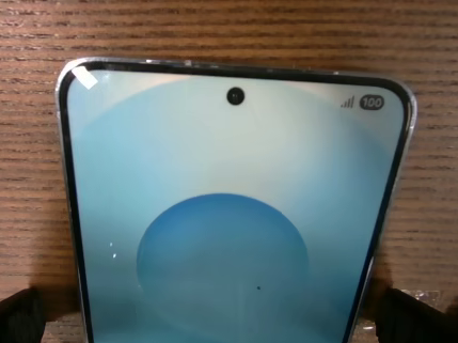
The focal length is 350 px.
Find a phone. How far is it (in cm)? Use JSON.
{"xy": [233, 160], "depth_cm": 7.3}
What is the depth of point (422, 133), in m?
0.08
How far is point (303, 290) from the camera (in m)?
0.09
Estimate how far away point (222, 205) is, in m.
0.08
